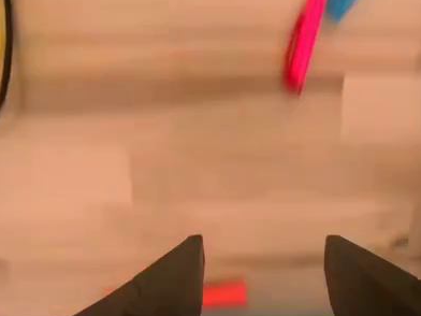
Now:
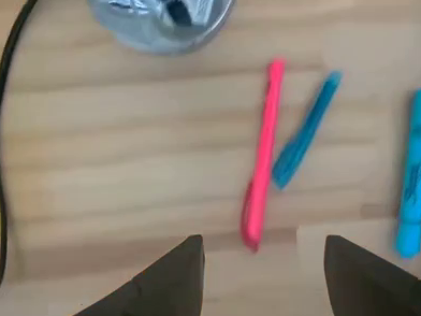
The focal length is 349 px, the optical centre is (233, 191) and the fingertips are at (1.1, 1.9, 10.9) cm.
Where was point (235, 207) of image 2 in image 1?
[281, 44]
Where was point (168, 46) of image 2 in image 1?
out of view
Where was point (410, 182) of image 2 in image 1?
out of view
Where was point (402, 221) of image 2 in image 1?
out of view
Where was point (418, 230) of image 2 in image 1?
out of view
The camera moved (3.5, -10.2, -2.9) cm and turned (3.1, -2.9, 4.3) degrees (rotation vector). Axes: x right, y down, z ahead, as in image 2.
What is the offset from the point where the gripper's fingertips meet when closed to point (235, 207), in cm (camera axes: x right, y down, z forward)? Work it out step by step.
Same point in image 1: (281, 44)
Lens distortion: small
With the camera's turn undone = (281, 44) rotated by (-3.1, 2.9, -4.3) degrees = (288, 61)
Parallax in y = 61 − 207 = -146 px
Pixels from centre = 61 − 191 = -130 px
Depth = (focal length × move down − pixels from centre × move ahead) / parallax = (349 × (-10.2) − (-130) × (-2.9)) / (-146) = (-3559.8 − 377) / (-146) = -3936.8 / (-146) = 27.0 cm
Right of the camera = (x − centre x) × depth / focal length = (235 − 233) × 27.0 / 349 = 0.2 cm
Down from the camera = (y − centre y) × depth / focal length = (207 − 191) × 27.0 / 349 = 1.2 cm
From the fingertips = (right, down, depth) − fingertips = (0.2, 1.2, 27.0) − (1.1, 1.9, 10.9) = (-0.9, -0.7, 16.1) cm
Is that point where the fingertips would close? no
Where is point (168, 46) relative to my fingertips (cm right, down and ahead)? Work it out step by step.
Same point in image 1: out of view, so can't triangulate
Depth ≈ 22.4 cm
Right of the camera = (x − centre x) × depth / focal length = (168 − 233) × 22.4 / 349 = -4.2 cm
Down from the camera = (y − centre y) × depth / focal length = (46 − 191) × 22.4 / 349 = -9.3 cm
From the fingertips = (right, down, depth) − fingertips = (-4.2, -9.3, 22.4) − (1.1, 1.9, 10.9) = (-5.3, -11.2, 11.5) cm
Is that point where the fingertips would close? no
